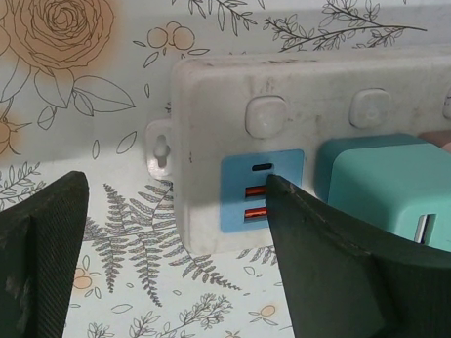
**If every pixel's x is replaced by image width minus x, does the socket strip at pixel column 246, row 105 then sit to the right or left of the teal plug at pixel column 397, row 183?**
right

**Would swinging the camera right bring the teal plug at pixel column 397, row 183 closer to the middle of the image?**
yes

